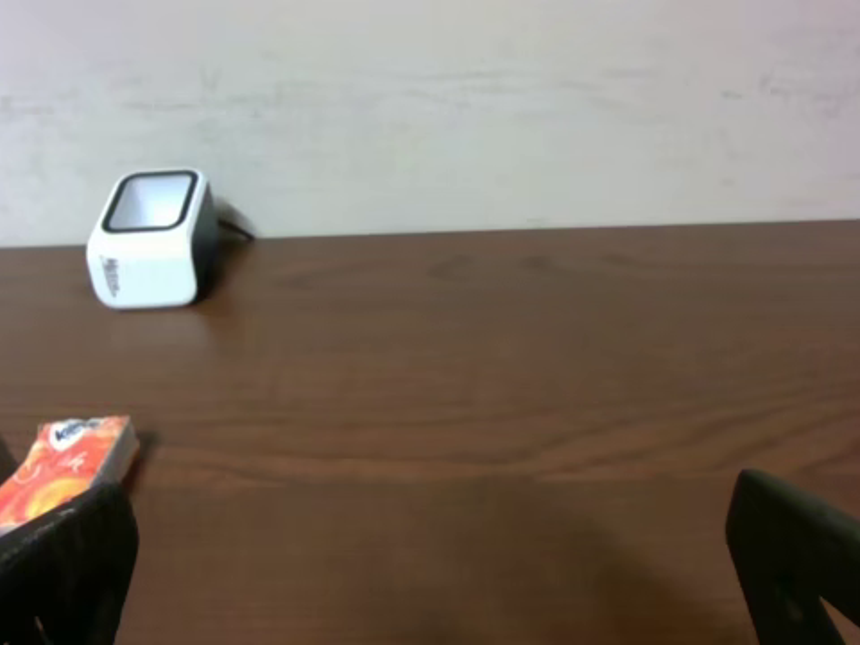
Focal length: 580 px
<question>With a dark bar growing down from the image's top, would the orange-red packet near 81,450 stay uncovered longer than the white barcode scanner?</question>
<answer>yes</answer>
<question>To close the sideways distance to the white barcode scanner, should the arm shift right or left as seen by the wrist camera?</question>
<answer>left</answer>
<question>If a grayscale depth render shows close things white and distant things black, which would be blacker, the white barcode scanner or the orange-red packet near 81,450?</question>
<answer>the white barcode scanner</answer>
